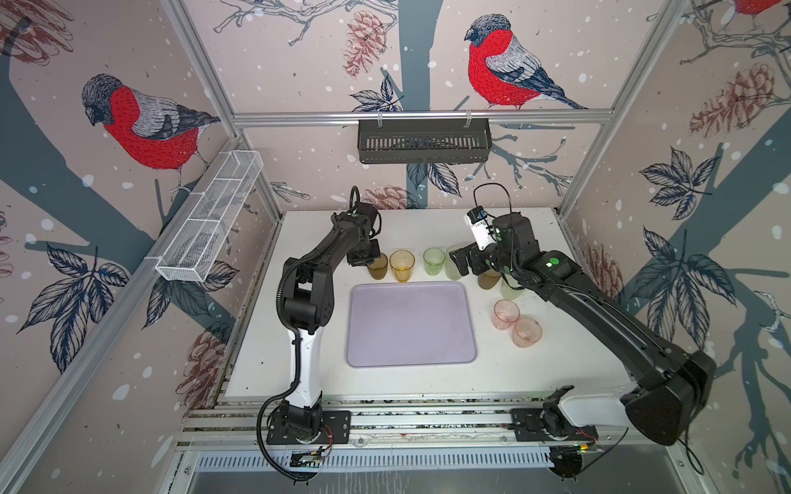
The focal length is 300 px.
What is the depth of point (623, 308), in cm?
91.9
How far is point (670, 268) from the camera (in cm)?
74.7
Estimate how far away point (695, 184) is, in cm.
67.6
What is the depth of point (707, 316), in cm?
65.8
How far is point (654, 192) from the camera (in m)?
0.792
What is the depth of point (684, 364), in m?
0.409
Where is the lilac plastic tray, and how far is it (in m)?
(415, 324), 0.911 m
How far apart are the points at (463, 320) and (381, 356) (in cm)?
27.1
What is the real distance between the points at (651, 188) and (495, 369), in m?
0.646
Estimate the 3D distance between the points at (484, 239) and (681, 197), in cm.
48.8
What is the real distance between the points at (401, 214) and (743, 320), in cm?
99.1
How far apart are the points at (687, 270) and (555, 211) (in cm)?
59.1
